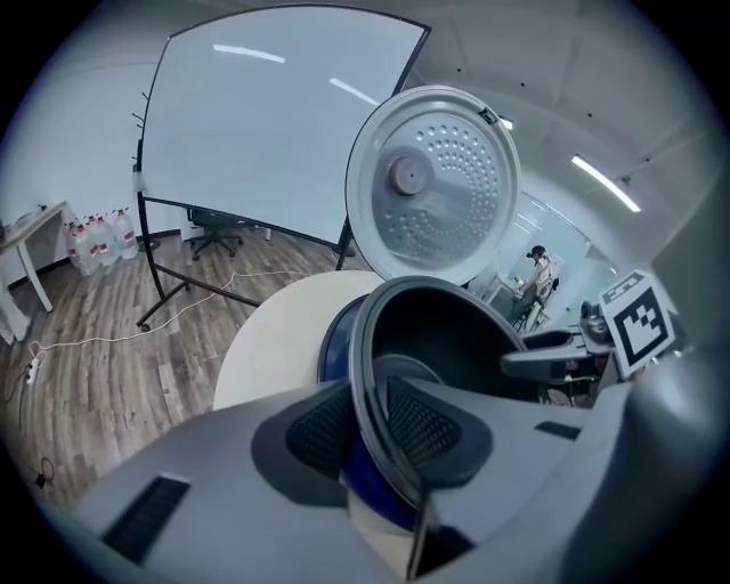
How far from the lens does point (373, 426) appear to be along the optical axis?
0.09 meters

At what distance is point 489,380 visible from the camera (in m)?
0.17

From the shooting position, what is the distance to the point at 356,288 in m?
0.61

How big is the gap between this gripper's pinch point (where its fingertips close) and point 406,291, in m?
0.08

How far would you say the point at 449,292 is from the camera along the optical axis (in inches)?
6.84

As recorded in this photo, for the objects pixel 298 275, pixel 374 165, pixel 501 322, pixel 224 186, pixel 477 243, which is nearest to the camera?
pixel 374 165

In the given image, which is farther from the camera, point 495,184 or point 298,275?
point 298,275

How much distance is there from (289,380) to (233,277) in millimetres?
1616

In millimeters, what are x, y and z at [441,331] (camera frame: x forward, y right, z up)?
(190, 91, -44)

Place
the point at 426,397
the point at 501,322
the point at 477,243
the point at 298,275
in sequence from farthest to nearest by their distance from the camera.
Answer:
the point at 298,275 > the point at 477,243 > the point at 501,322 > the point at 426,397

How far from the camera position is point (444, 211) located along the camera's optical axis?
0.20 meters

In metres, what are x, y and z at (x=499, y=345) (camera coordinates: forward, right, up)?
(0.173, 0.163, -0.062)

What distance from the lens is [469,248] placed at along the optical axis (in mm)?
238

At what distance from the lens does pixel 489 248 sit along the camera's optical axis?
239 millimetres

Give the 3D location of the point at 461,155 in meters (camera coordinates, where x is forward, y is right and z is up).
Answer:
(0.157, 0.116, 0.167)

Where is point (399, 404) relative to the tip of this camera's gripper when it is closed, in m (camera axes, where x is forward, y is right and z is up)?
(-0.017, 0.013, -0.014)

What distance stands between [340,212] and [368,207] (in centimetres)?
43.7

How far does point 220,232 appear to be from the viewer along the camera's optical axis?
172.5 centimetres

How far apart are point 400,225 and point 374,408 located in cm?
18.7

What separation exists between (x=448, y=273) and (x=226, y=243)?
2.44 meters

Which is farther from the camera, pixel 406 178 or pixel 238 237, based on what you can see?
pixel 238 237

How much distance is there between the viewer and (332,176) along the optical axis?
48.6 cm

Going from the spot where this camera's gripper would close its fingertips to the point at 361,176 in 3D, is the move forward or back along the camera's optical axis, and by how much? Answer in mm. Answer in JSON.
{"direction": "forward", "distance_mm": 38}

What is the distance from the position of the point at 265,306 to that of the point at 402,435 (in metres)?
0.42

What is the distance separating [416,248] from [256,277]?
1.75 meters

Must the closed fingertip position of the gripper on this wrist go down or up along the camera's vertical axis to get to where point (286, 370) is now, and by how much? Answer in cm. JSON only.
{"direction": "down", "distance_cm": 9.5}

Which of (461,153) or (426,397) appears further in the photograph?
(461,153)
